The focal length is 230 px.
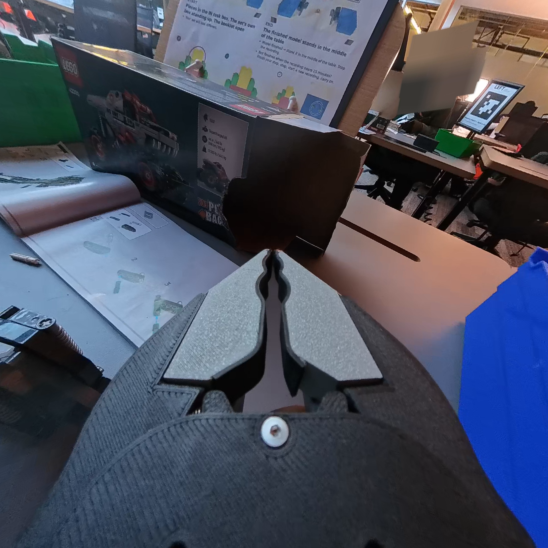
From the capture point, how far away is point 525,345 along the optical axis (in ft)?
0.54

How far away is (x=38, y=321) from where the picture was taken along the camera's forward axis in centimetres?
11.3

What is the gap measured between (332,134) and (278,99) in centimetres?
15.1

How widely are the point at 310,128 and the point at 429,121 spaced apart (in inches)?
80.76

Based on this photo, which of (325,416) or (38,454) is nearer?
(325,416)

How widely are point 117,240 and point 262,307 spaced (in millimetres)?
234

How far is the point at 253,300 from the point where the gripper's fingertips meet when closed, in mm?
65

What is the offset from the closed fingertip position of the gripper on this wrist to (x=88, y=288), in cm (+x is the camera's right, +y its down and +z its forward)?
(-16.3, 2.7, 4.9)

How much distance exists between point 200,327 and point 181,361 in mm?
14

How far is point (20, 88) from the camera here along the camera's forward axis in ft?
1.00

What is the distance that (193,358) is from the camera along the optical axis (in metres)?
0.07

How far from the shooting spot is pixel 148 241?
0.26 meters

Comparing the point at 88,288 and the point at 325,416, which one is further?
the point at 88,288

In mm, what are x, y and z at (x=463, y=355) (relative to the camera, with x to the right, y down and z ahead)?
(198, 85, 241)

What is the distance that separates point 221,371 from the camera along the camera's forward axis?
0.07 m

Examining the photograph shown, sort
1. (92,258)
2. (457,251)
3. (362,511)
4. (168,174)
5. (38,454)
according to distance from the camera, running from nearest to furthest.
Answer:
1. (362,511)
2. (38,454)
3. (92,258)
4. (168,174)
5. (457,251)

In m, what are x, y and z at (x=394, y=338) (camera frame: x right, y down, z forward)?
(0.040, 0.022, 0.077)

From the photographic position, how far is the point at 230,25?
0.32 m

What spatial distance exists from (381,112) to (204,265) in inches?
64.69

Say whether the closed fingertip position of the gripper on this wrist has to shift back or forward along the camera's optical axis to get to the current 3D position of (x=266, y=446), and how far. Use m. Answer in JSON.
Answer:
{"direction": "back", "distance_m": 0.105}

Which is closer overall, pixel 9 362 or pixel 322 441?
pixel 322 441

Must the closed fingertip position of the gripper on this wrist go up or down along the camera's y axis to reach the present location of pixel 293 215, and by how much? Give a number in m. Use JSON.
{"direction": "up", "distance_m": 0.060}

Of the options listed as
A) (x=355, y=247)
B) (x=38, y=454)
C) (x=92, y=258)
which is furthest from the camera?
(x=355, y=247)

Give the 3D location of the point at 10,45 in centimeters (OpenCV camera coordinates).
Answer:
(-45.5, -39.5, 39.7)

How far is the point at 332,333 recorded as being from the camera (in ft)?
0.26

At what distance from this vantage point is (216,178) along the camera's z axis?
0.24m

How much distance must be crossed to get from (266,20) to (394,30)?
16.3 centimetres
